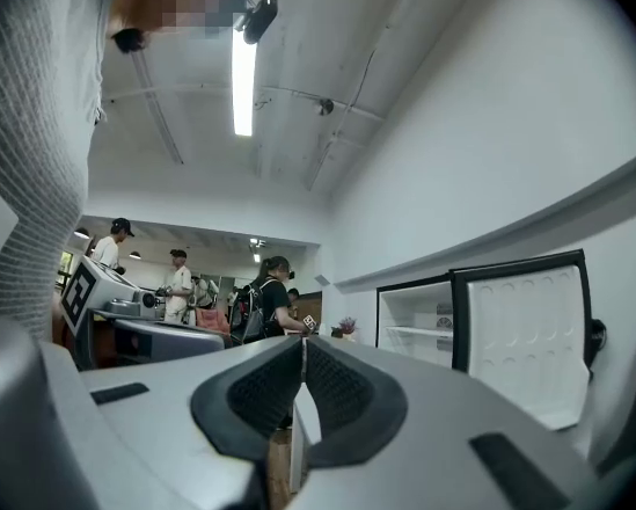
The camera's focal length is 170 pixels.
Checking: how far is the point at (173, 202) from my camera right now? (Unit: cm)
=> roughly 215.9 centimeters
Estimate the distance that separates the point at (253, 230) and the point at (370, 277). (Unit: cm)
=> roughly 178.3 centimeters
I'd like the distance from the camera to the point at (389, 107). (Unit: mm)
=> roughly 1473 millimeters
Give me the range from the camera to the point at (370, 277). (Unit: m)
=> roughly 1.907 meters
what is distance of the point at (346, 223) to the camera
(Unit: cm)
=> roughly 237.6 centimeters
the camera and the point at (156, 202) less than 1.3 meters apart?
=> no
